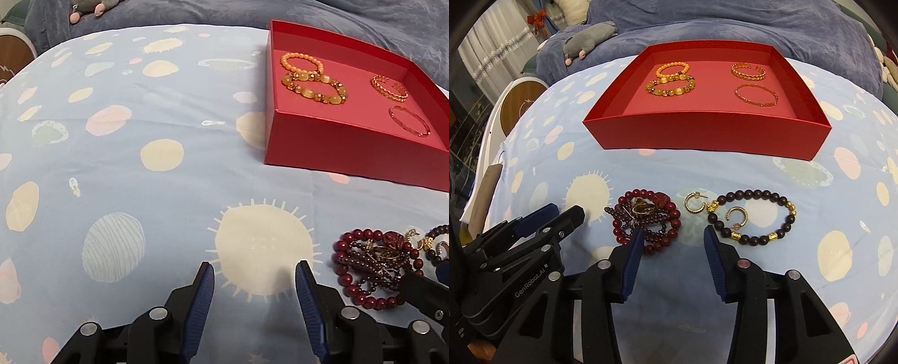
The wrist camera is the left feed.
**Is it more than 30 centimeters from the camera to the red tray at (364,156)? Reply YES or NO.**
NO

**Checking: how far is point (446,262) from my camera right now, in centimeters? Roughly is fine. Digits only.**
11

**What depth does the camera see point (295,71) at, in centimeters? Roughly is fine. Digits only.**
27

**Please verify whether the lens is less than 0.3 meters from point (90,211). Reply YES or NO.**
YES

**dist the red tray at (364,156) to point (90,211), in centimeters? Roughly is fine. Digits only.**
20

